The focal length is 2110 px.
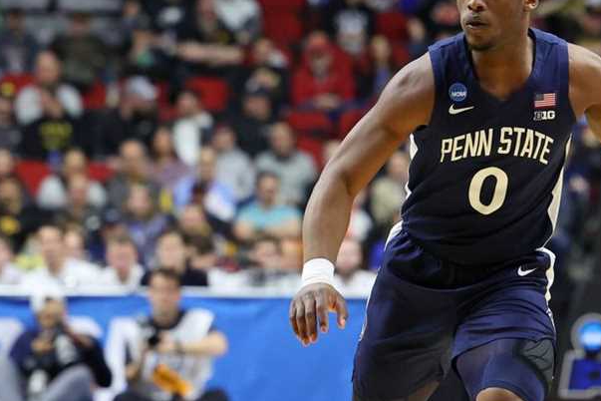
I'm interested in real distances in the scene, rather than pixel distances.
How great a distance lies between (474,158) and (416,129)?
209mm

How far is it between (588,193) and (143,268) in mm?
4179

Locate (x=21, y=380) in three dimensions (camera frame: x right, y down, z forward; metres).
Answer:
(-2.20, 1.42, 16.71)

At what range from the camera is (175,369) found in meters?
16.5

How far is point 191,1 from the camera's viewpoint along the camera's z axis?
78.6ft

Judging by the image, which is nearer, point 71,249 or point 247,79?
point 71,249

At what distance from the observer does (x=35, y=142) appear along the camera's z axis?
72.5 ft

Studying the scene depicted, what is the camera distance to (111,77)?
77.8ft

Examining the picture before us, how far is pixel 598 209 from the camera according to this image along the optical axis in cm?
1898

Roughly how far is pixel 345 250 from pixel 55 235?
244 cm

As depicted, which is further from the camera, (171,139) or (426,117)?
(171,139)

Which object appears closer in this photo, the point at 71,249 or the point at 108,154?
the point at 71,249

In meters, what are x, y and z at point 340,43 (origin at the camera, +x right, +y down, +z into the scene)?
(0.44, -1.72, 23.14)

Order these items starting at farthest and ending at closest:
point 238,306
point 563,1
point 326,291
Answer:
point 563,1 → point 238,306 → point 326,291

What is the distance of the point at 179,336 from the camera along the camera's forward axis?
16.5 m

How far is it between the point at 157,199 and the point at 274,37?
419 cm

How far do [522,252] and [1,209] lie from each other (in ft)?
44.9

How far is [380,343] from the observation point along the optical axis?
667 cm

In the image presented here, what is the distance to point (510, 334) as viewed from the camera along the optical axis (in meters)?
6.50

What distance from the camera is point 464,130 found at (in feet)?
21.7

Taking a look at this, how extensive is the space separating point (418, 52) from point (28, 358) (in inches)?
289

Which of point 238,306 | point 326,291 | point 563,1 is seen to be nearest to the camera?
point 326,291

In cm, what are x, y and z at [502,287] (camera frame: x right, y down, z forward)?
(65, 28, 673)
